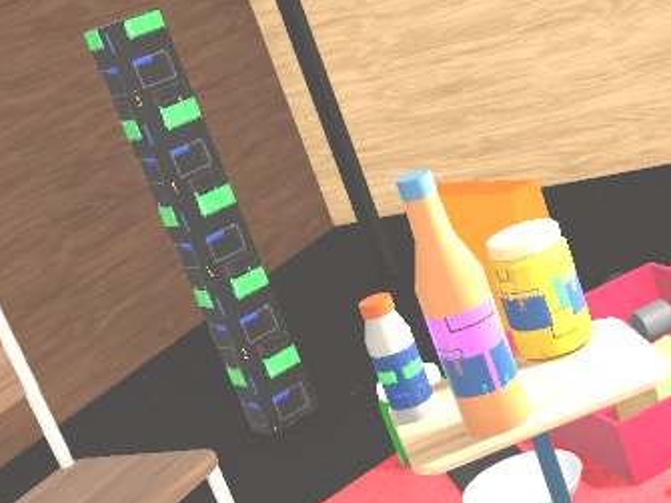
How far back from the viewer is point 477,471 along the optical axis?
145.1 cm

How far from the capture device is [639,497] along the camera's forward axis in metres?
1.263

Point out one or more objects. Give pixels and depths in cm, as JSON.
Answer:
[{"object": "bottle", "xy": [461, 317], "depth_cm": 100.5}]

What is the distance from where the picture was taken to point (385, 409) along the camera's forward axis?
4.995 ft

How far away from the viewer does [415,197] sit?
99.5 centimetres
